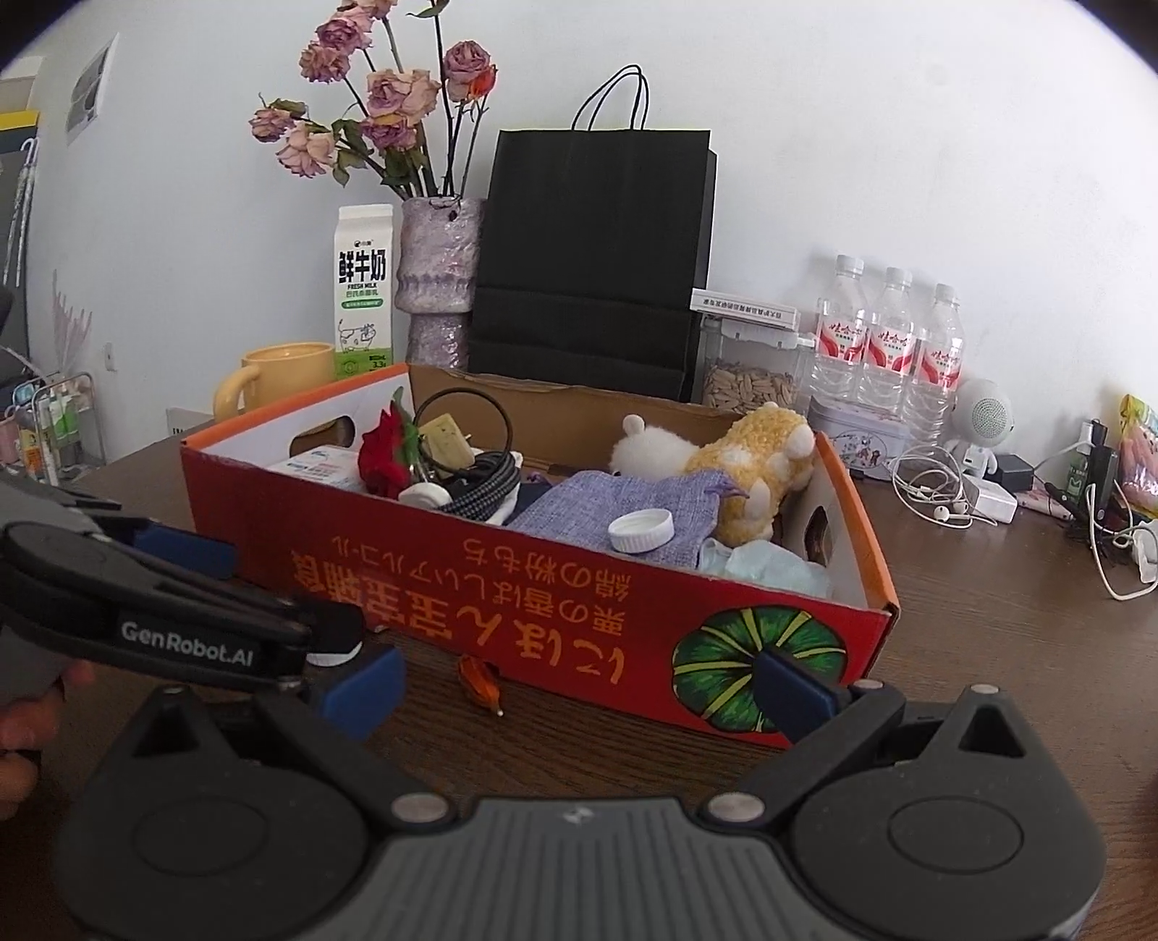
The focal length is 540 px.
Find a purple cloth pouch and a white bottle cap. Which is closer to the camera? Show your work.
Purple cloth pouch: pixel (577, 514), depth: about 26.3 cm
White bottle cap: pixel (641, 530), depth: about 23.7 cm
Comparison: 23.7 < 26.3
Closer: white bottle cap
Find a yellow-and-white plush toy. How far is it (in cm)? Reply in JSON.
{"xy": [766, 452], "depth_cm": 30.0}
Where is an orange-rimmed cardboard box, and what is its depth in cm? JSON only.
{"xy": [605, 628], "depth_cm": 17.9}
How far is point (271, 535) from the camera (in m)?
0.215
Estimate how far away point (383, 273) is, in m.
0.561
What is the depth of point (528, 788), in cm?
16.3
